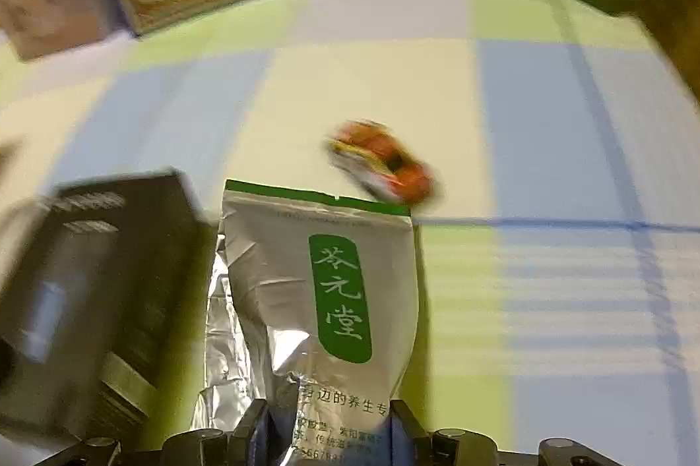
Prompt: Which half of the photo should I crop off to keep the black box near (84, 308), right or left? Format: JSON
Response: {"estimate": "right"}

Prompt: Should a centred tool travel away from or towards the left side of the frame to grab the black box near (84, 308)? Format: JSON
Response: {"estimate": "towards"}

